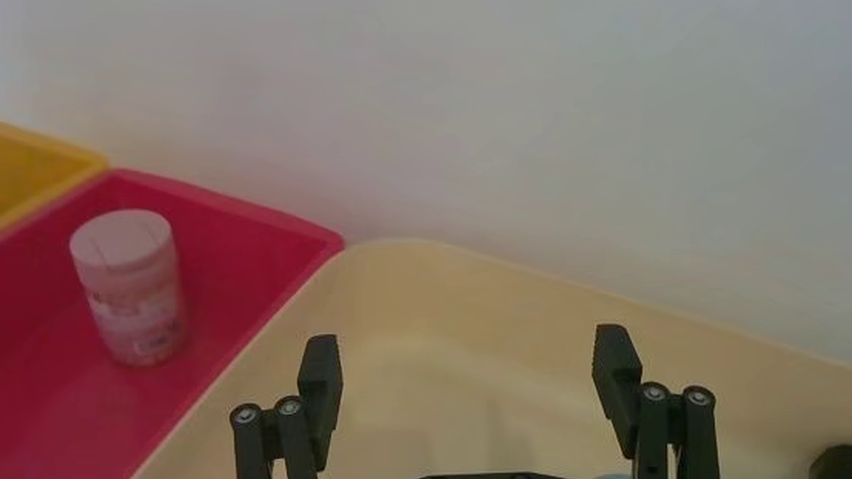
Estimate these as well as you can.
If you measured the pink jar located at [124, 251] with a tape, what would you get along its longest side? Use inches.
3.4 in
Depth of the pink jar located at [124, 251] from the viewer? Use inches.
12.2 in
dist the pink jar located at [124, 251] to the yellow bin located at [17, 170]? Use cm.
18.0 cm
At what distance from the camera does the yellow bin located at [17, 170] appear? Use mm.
419 mm
